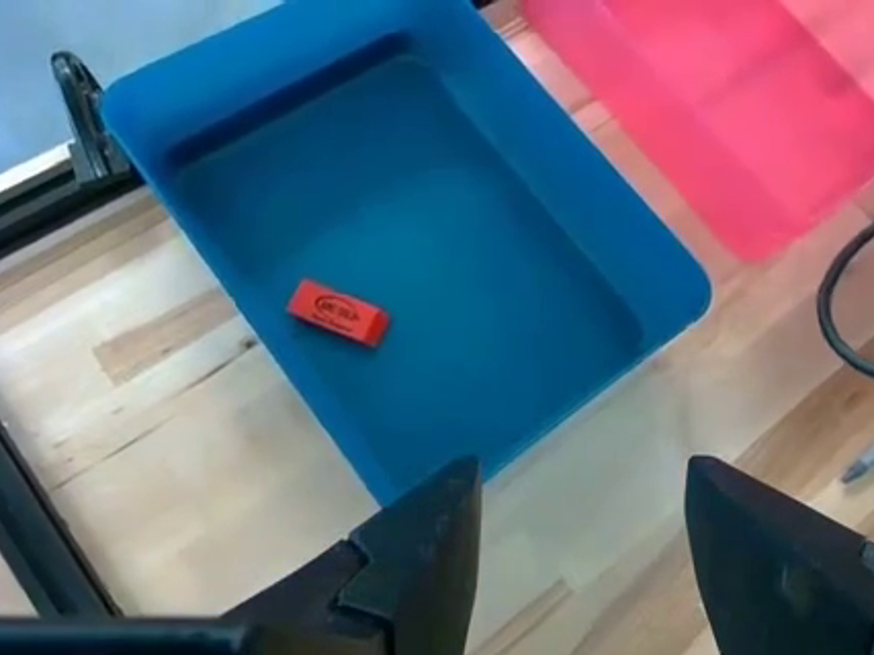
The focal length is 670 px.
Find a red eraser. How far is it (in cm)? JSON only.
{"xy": [340, 314], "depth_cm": 34.8}
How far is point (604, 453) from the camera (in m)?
0.357
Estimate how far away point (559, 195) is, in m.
0.379
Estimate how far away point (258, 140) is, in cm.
37.7
